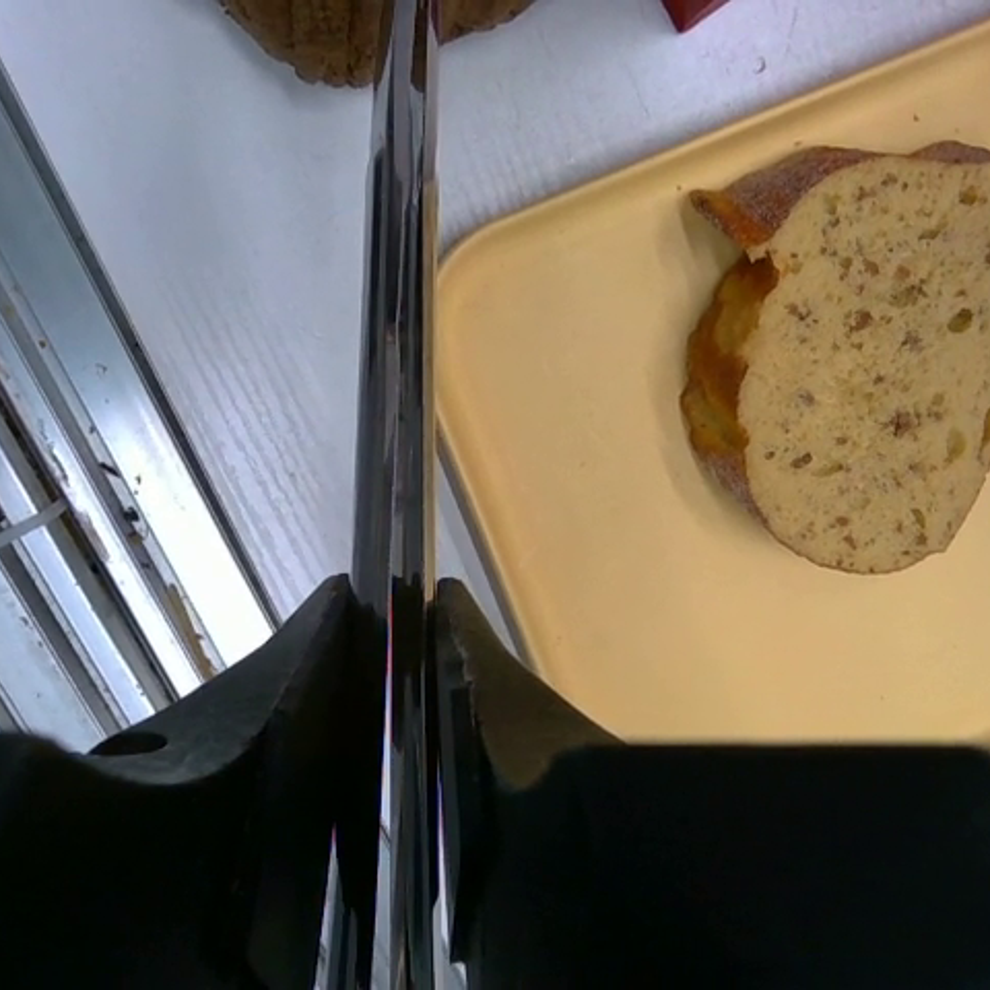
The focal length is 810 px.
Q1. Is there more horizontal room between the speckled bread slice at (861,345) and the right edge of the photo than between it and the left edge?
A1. No

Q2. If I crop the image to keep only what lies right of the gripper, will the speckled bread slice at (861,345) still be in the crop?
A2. Yes

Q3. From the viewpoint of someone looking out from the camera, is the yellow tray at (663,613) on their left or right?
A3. Right

